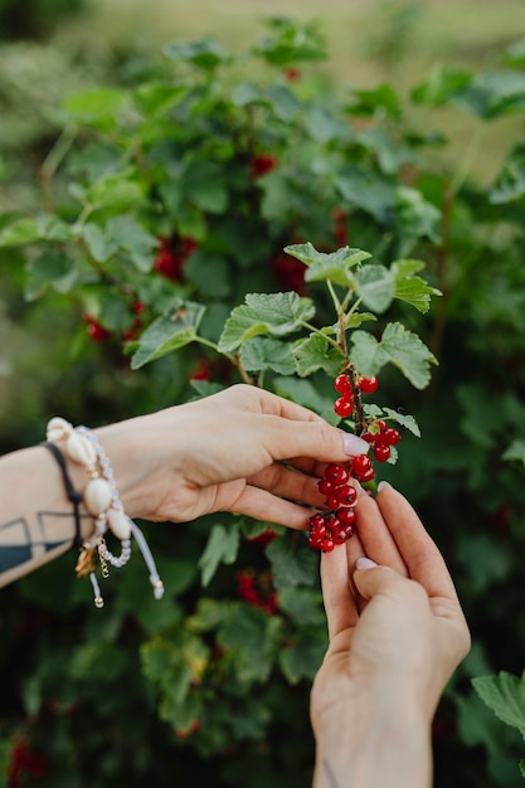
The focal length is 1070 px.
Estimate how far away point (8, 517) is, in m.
0.541
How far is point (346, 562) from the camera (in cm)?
59.4
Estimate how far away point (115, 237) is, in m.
0.730
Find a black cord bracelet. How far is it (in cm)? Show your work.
Location: (68, 490)
Opposite edges: (54, 443), (81, 545)
Span in pixels = √((81 − 54)² + (545 − 443)²) = 106 px
Real span ≈ 5.4 cm
Distance from the camera = focal length × real span / span in pixels = 1070 × 5.4 / 106 = 54.5 cm
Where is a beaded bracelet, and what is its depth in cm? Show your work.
Location: (100, 507)
Opposite edges: (59, 417), (158, 598)
Span in pixels = √((158 − 59)² + (598 − 417)²) = 206 px
Real span ≈ 10.6 cm
Distance from the camera = focal length × real span / span in pixels = 1070 × 10.6 / 206 = 55.1 cm
